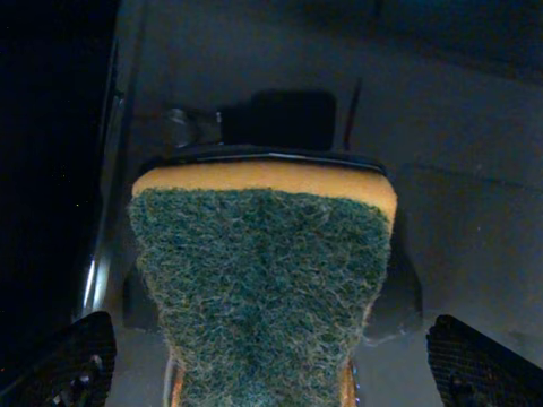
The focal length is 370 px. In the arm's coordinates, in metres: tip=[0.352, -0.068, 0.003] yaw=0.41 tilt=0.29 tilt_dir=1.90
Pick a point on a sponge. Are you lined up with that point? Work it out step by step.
Sponge: at (263, 232)
Going straight down, the gripper lands at: (266, 334)
Gap right in the picture ≈ -0.001 m
Gap up in the picture ≈ 0.031 m
Picture right, in the arm's axes = (cos(yaw), sin(yaw)) = (cos(0.41), sin(0.41)) = (0.917, 0.399)
Picture up, in the arm's axes = (-sin(yaw), cos(yaw)) = (-0.399, 0.917)
Move = gap right × picture right + gap up × picture up = -0.001 × (0.917, 0.399) + 0.031 × (-0.399, 0.917) = (-0.013, 0.028) m
Goal = tip + move = (0.352, -0.068) + (-0.013, 0.028) = (0.339, -0.040) m
Distance to move = √((-0.013)² + 0.028²) = 0.031 m
Lined up (within 0.02 m)? 0.031 ≥ 0.02, so no
